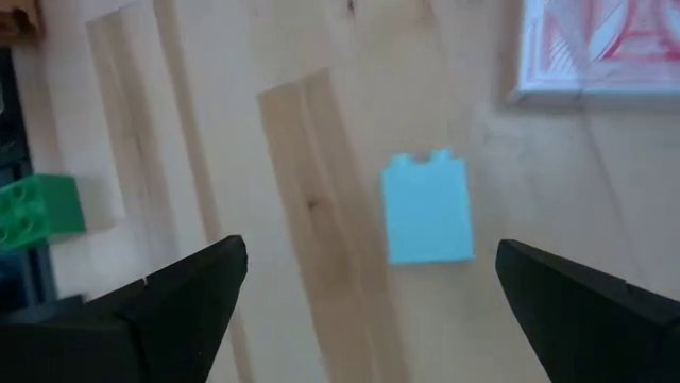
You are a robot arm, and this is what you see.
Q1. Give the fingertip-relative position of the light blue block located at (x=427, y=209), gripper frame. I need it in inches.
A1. right 0.9 / up 0.1 / forward 1.2

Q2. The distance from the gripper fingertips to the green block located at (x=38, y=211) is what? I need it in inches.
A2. 6.9

